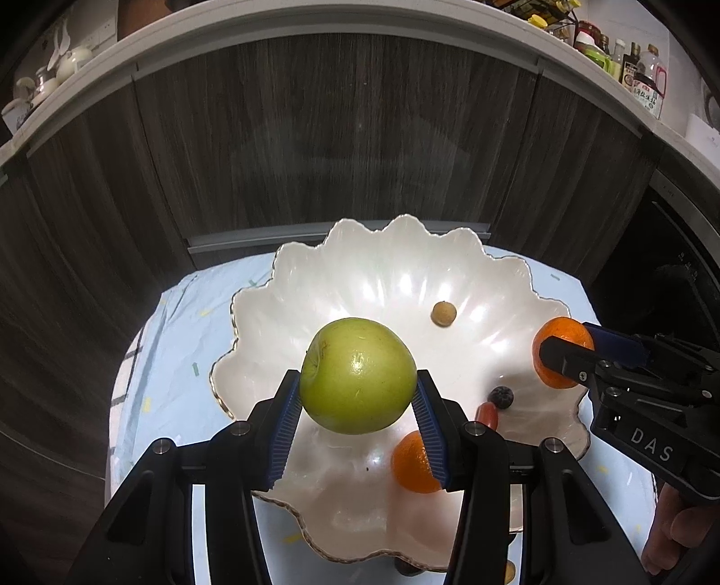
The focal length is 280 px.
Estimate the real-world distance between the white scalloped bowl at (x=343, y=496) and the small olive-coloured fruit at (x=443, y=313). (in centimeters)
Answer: 17.9 centimeters
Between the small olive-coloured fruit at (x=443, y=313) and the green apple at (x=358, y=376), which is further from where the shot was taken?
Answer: The small olive-coloured fruit
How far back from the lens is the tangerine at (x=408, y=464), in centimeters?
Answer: 15.4 centimeters
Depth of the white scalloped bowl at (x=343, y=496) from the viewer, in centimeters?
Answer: 15.5 centimeters
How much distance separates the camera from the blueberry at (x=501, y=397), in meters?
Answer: 0.201 meters
